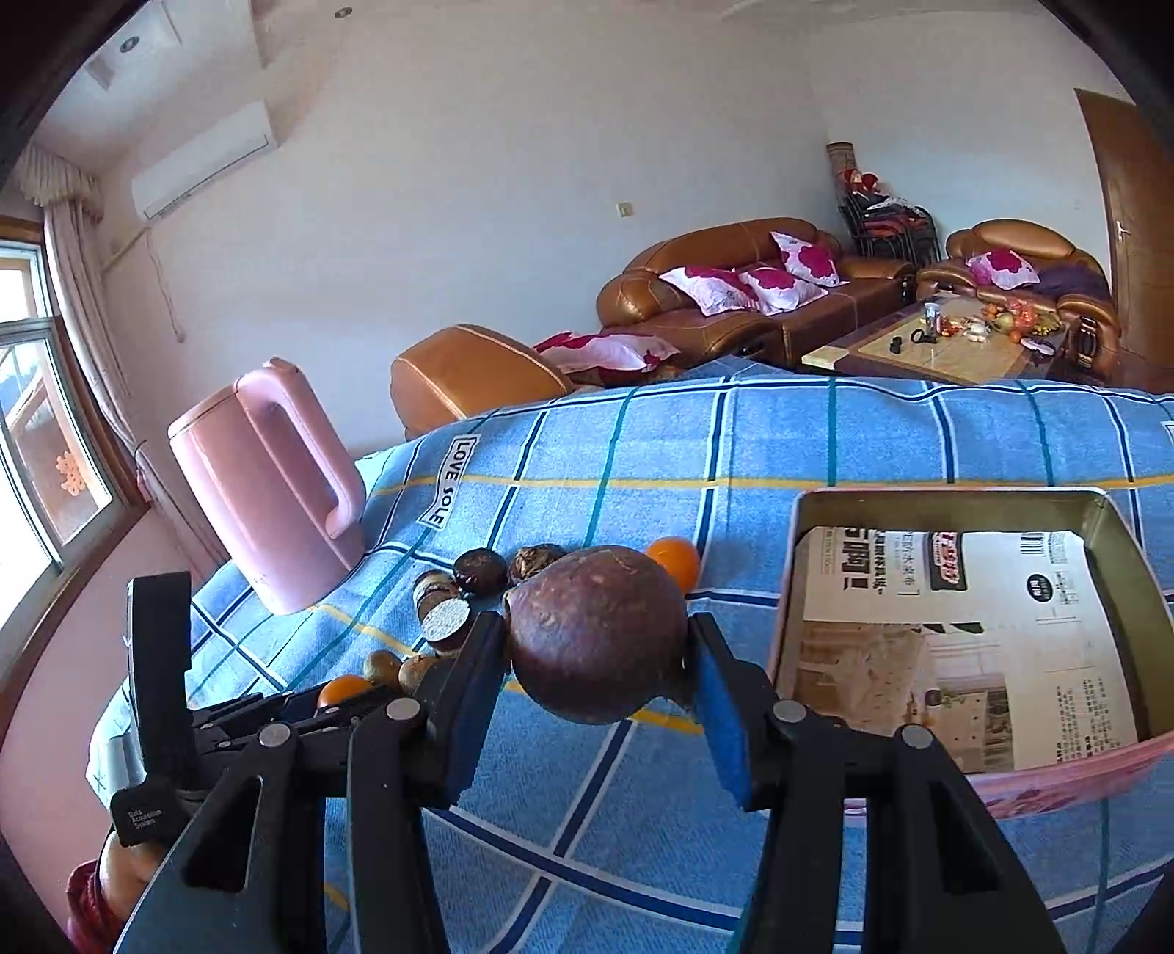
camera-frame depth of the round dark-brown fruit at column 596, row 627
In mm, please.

98 millimeters from the camera.

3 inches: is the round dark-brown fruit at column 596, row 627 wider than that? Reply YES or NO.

NO.

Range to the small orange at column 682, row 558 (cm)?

The camera is 23.7 centimeters from the small orange at column 682, row 558.

